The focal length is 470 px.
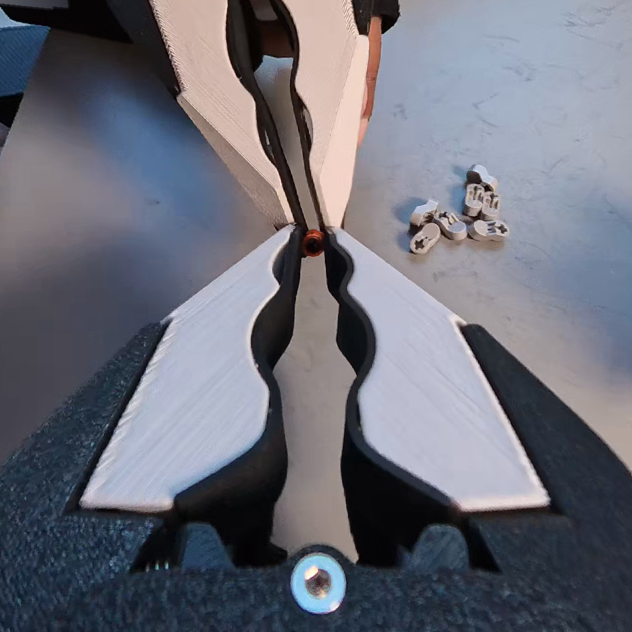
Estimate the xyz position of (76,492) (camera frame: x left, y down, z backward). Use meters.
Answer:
(0.033, 0.024, -0.067)

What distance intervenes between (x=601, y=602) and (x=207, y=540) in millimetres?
47

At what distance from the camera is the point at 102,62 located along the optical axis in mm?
270

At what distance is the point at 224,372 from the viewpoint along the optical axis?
0.085m

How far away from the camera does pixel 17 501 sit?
6.6 centimetres

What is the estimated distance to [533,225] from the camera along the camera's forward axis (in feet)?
0.670

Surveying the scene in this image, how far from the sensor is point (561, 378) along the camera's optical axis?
0.583ft

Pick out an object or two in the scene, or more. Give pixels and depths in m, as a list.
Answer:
- small orange bush (313,244): 0.152 m

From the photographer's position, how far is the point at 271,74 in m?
0.255

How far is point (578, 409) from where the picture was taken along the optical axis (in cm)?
17.3

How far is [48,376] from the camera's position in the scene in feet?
0.637

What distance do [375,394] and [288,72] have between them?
0.232 meters

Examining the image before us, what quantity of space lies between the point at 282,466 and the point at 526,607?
0.043 metres

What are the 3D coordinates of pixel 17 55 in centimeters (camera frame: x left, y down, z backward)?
(26.9, -23.6, -40.7)
